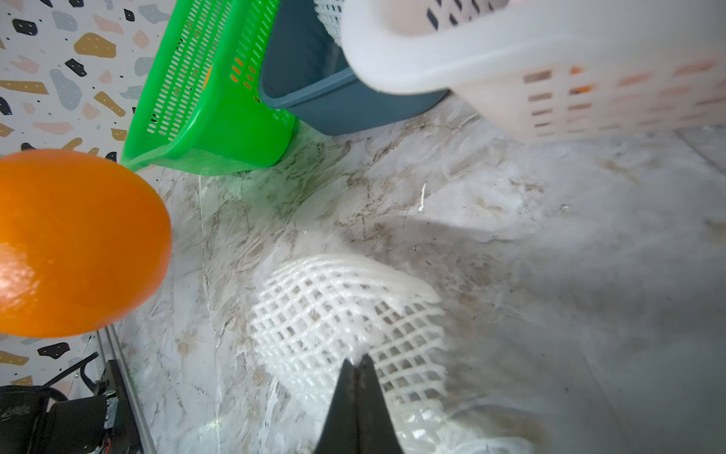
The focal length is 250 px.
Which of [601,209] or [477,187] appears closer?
[601,209]

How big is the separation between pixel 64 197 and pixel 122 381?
1.353 feet

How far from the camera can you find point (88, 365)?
0.423 meters

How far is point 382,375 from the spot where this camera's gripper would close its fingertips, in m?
0.020

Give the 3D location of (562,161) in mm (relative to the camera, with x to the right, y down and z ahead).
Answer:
(103, -30, 128)

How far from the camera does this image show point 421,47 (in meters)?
0.063

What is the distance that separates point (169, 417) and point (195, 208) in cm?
25.3

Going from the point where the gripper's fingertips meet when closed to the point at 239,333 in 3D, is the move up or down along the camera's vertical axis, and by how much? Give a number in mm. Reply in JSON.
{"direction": "down", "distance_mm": 48}

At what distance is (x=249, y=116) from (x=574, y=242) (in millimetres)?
242

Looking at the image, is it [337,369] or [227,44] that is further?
[227,44]

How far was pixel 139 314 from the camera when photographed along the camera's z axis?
422mm

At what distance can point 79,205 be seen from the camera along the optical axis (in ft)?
0.404

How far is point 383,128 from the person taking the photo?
0.672 feet

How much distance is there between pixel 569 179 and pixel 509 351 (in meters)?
0.083

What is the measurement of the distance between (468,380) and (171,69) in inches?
19.10

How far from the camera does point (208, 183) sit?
1.284ft

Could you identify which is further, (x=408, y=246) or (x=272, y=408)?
(x=272, y=408)

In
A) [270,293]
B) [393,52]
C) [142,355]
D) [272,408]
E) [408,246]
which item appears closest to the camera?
[393,52]

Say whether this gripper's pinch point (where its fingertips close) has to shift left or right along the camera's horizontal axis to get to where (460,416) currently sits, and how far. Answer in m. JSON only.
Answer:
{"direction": "right", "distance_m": 0.050}

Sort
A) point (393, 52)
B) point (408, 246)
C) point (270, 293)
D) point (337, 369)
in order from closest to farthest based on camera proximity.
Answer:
point (393, 52)
point (337, 369)
point (270, 293)
point (408, 246)

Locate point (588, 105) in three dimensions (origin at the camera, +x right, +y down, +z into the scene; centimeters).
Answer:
(8.1, -3.9, 8.9)

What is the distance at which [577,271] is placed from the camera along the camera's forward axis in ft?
0.374

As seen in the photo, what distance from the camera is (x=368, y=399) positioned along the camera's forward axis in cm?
7.2

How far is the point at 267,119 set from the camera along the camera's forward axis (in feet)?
0.785

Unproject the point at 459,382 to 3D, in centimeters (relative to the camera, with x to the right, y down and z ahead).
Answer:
(5.2, 7.4, 13.0)

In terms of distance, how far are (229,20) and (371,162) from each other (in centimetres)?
14.0

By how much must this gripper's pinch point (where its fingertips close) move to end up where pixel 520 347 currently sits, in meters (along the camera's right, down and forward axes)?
(0.076, 0.003, 0.024)
